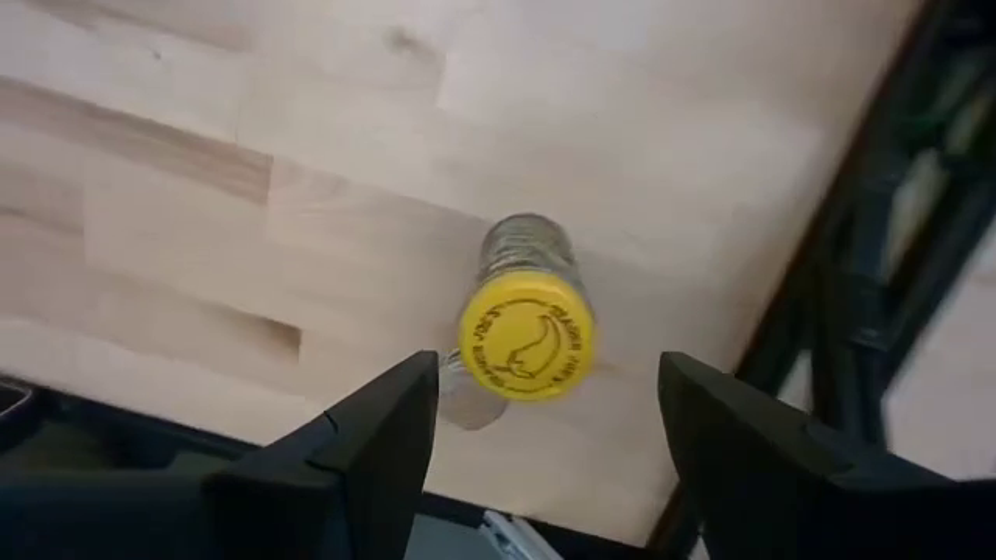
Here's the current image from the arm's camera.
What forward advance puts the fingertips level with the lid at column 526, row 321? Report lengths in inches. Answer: 2.4 in.
